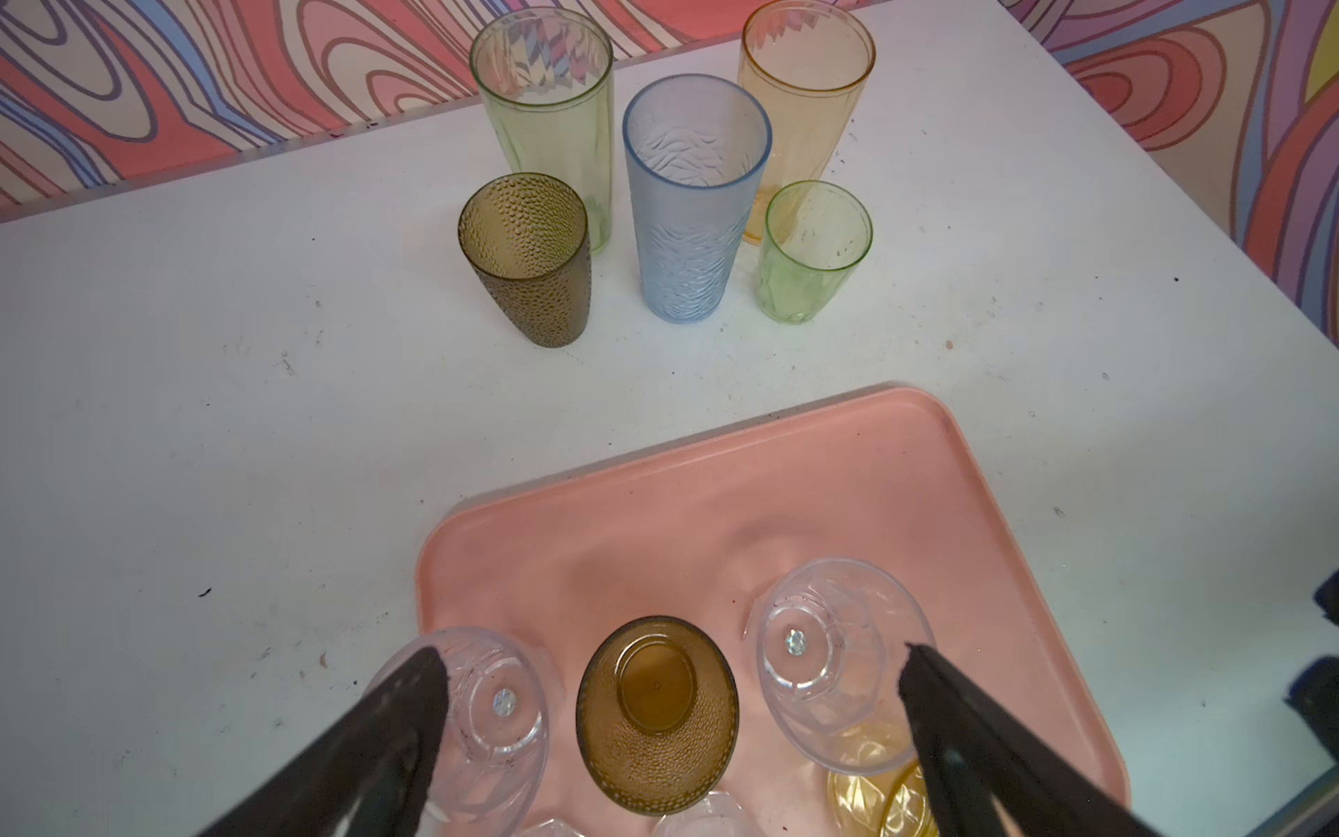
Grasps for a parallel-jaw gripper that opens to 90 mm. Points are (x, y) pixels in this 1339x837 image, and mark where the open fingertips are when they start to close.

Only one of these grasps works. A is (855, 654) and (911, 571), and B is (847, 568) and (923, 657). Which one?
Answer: A

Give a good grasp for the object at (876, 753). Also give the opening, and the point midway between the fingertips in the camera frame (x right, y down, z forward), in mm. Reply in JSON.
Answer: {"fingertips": [[735, 689], [904, 710]], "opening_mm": 84, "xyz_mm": [72, 134, 232]}

